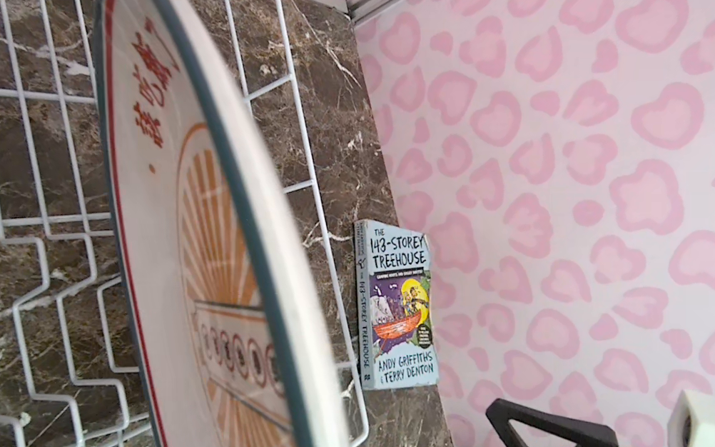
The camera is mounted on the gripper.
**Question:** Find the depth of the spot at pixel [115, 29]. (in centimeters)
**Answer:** Its depth is about 13.9 centimeters.

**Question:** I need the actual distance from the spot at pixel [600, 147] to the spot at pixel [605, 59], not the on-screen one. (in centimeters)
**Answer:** The distance is about 10.2 centimeters.

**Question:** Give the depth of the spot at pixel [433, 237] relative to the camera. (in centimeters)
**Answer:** Maybe 78.1 centimeters.

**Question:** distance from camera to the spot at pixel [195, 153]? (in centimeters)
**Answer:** Depth: 13.0 centimeters.

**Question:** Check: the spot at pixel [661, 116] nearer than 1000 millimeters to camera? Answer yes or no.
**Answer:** yes

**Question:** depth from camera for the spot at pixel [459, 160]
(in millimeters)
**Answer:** Around 739 millimeters.

